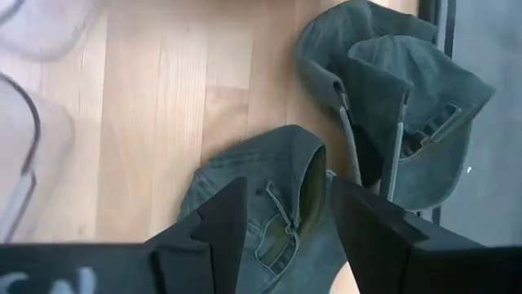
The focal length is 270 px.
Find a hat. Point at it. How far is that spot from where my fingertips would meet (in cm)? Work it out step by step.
Where the fingertips would meet: at (287, 193), depth ≈ 10.9 cm
Hat: at (378, 74), depth ≈ 25.5 cm
Ahead = object depth − fingertip depth = 25.5 − 10.9 = 14.6 cm
Right of the fingertips ≈ 10.2 cm
Down from the fingertips ≈ -8.9 cm
Total distance = √(ahead² + right² + down²) = √(14.6² + 10.2² + (-8.9)²) = 19.9 cm
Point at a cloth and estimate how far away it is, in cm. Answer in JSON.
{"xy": [292, 249], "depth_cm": 31.9}
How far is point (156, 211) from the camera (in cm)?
27.4
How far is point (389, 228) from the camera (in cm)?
6.4
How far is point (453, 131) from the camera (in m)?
0.325
